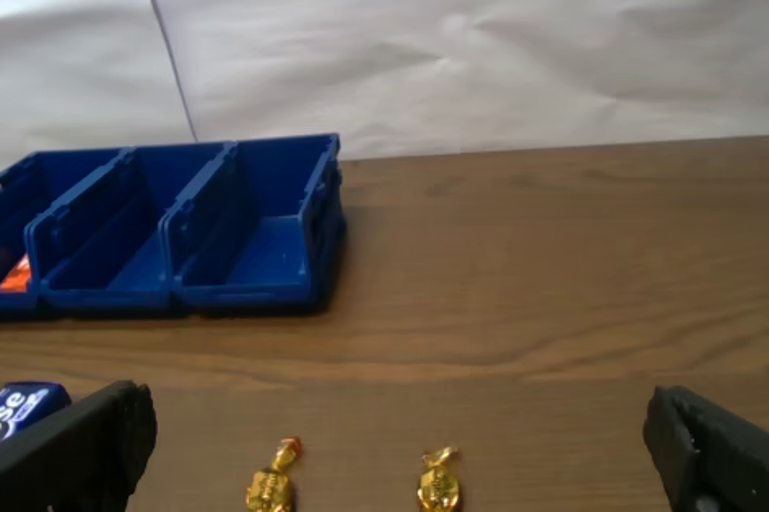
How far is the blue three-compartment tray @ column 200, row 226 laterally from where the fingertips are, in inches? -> Should be 6.2 in left.
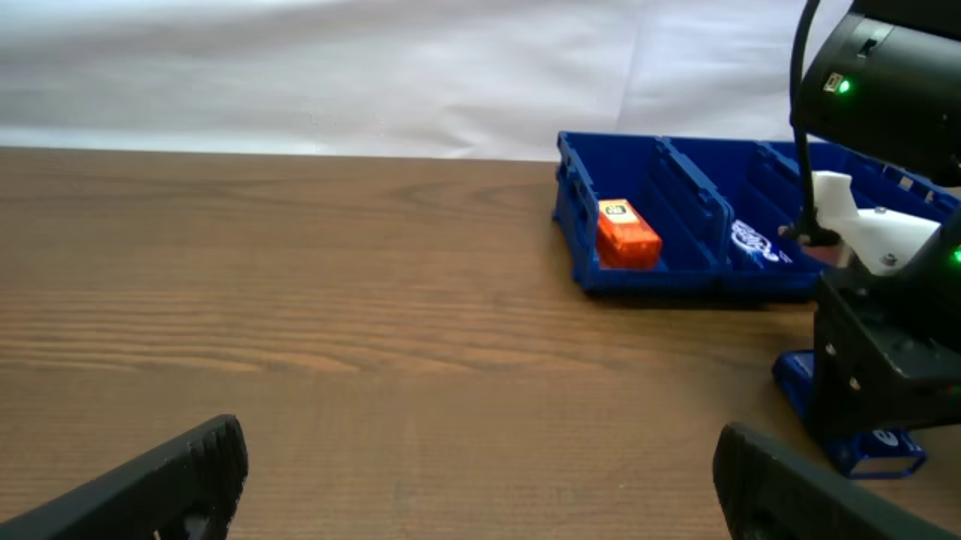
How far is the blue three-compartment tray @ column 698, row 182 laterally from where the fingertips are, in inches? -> Should be 6.2 in right.
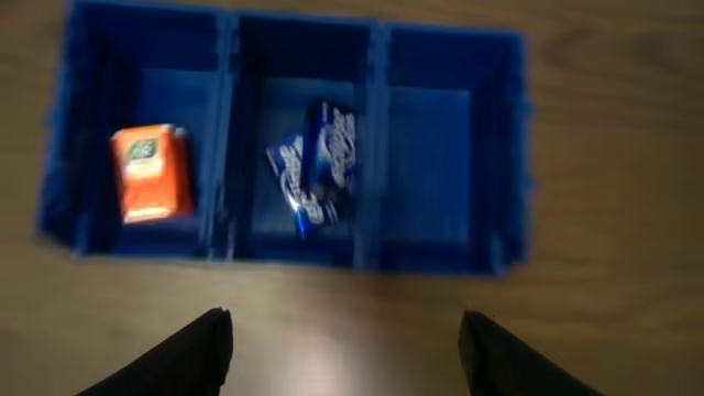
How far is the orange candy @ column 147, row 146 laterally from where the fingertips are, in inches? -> Should be 5.7 in left.
